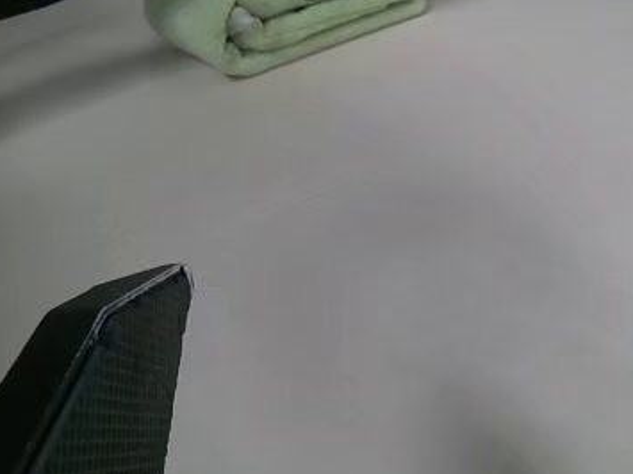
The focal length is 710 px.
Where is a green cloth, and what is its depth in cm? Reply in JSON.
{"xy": [248, 24], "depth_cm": 40.5}
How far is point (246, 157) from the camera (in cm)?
33.5
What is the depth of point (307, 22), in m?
0.420
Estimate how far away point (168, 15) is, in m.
0.434
